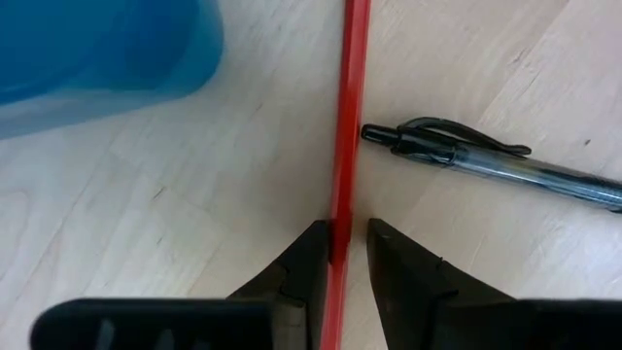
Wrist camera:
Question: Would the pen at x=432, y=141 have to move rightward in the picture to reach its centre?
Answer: No.

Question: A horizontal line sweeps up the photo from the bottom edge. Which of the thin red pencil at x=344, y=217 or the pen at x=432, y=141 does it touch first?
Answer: The thin red pencil.

